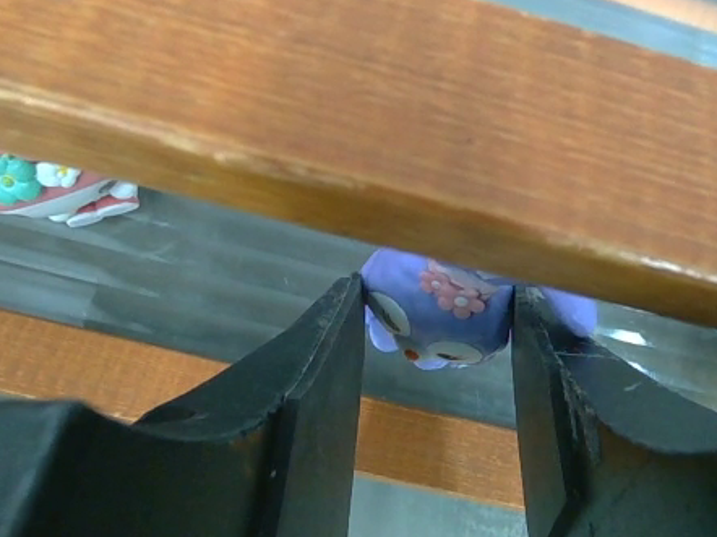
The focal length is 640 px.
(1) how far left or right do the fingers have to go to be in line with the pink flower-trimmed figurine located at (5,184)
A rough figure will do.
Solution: 9 centimeters left
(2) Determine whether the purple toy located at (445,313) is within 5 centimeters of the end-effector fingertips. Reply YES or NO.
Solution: YES
